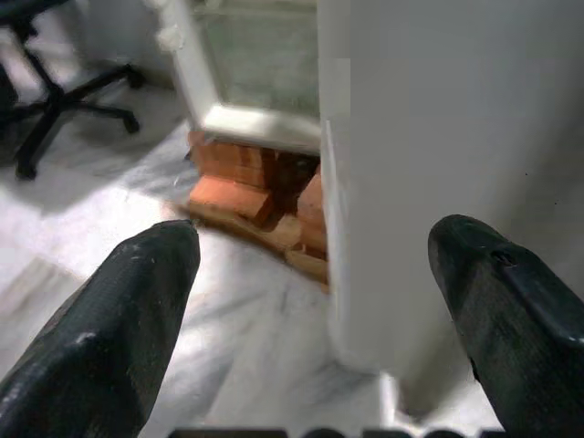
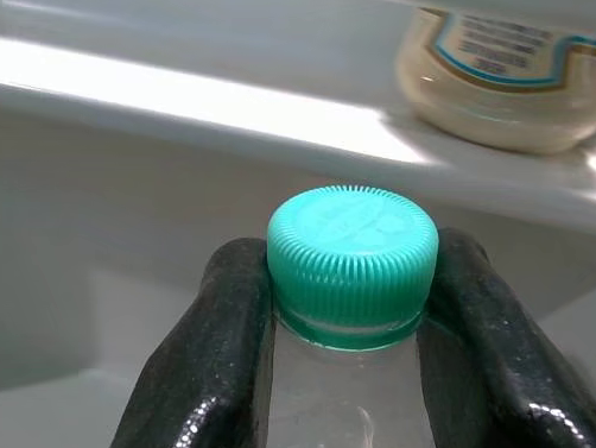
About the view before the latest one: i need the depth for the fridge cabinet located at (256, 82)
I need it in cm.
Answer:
About 82.5 cm.
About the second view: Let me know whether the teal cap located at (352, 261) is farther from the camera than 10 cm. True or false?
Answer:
False.
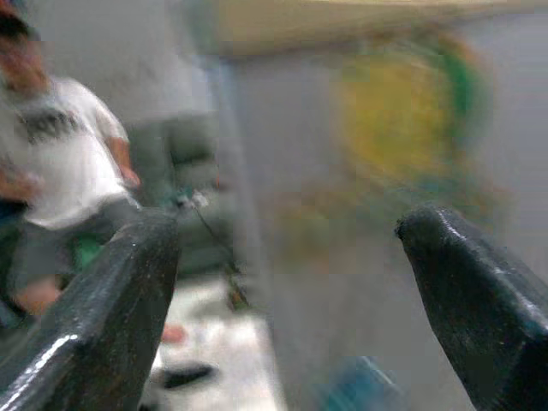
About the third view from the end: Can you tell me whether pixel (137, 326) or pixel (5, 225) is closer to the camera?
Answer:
Pixel (137, 326).
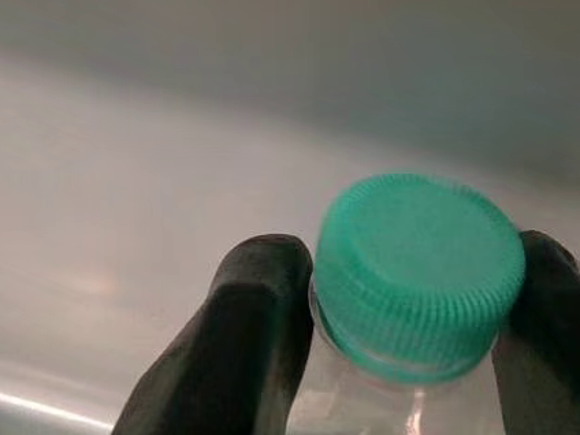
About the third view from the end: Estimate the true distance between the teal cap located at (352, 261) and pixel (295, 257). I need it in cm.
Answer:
About 1.0 cm.
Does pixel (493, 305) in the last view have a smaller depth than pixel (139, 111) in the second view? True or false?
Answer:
True.
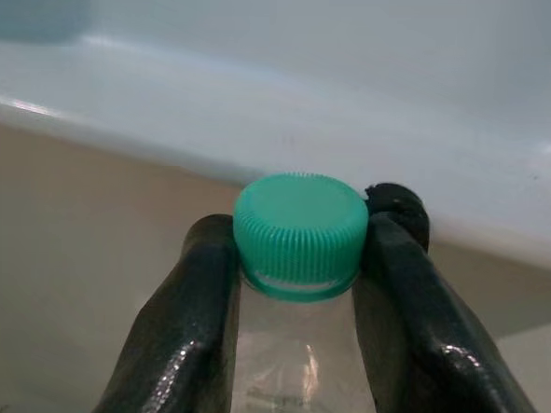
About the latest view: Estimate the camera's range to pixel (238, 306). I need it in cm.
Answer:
About 7.5 cm.
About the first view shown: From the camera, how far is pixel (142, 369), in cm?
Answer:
About 6.7 cm.
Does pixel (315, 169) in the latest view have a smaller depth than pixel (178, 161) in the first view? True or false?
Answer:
True.
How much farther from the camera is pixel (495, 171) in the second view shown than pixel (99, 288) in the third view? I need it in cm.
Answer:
5.6 cm.
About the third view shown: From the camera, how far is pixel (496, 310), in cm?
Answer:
About 6.2 cm.
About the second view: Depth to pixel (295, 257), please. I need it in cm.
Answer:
About 7.7 cm.
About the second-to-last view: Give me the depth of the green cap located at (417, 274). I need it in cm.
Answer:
About 7.5 cm.
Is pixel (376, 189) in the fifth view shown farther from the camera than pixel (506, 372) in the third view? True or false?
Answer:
True.
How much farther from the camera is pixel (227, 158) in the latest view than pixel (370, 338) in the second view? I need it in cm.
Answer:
2.6 cm.
